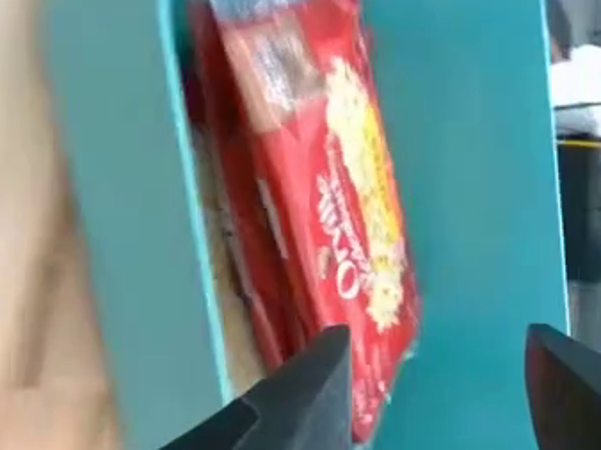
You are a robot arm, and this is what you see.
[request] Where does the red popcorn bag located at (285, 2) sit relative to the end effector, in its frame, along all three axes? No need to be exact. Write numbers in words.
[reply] Forty-three millimetres left; sixty-four millimetres up; ninety-seven millimetres forward
